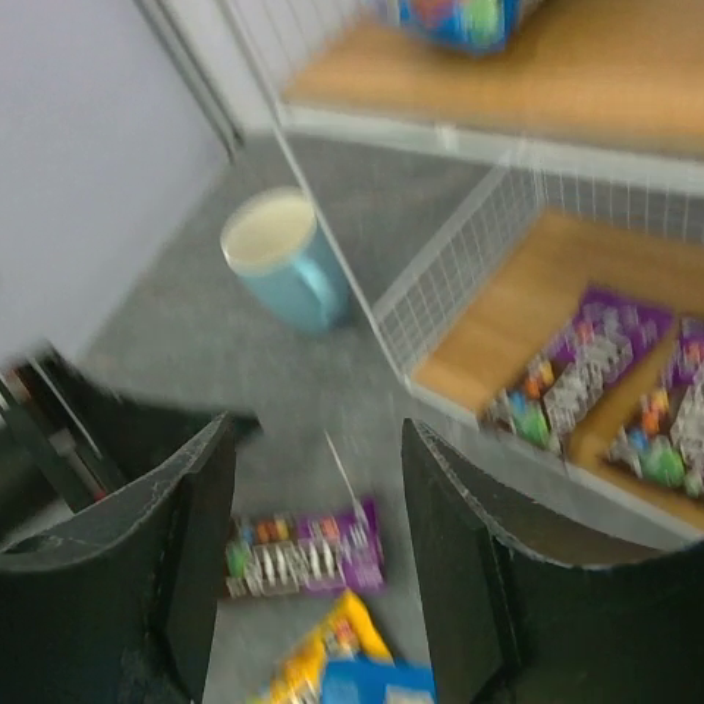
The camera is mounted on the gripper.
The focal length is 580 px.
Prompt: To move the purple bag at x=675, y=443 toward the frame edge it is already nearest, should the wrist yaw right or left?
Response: left

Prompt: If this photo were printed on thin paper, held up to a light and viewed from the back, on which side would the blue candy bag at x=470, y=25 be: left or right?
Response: left

